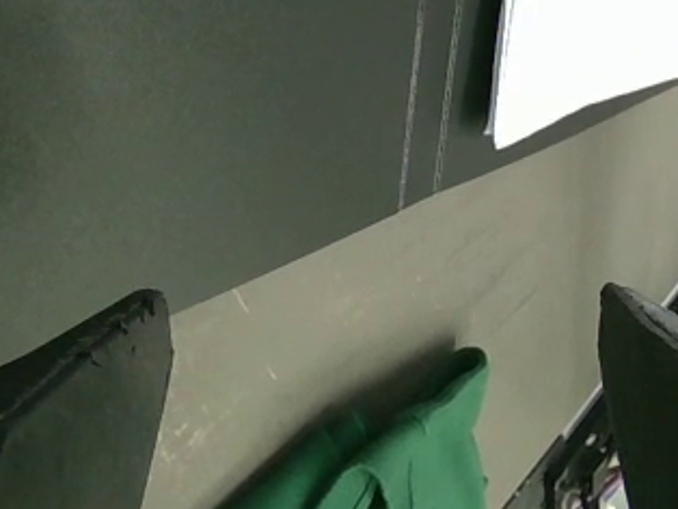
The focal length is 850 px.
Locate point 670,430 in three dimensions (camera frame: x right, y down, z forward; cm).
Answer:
(4.3, 2.3, 11.0)

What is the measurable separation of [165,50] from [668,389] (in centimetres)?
12.2

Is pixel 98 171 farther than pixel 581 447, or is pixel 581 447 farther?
pixel 581 447

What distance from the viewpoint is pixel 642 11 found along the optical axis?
1.143ft

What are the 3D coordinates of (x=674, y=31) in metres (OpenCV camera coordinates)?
(0.159, -0.106, 0.385)

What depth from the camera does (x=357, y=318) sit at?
0.280 m

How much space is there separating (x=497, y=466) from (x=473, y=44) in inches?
9.82

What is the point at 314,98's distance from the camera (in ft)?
0.720

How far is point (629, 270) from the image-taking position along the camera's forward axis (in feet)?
1.593

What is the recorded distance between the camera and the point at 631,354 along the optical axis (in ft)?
0.414

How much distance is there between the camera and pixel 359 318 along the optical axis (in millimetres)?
281

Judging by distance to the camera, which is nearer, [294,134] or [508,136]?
[294,134]

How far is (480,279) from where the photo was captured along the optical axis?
340mm

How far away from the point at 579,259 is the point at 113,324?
1.076 feet

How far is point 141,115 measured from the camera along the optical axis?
18.1cm

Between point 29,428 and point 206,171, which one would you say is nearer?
point 29,428

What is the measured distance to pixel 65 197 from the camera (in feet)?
0.576

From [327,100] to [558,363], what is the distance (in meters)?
0.272

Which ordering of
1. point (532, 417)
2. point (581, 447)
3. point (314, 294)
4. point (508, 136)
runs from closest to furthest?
point (314, 294) < point (508, 136) < point (532, 417) < point (581, 447)

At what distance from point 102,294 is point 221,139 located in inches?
1.77

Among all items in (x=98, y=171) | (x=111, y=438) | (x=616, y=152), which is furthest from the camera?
(x=616, y=152)

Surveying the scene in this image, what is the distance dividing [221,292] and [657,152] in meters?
0.307

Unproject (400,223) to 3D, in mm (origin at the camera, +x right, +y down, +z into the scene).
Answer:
(20, -11, 277)
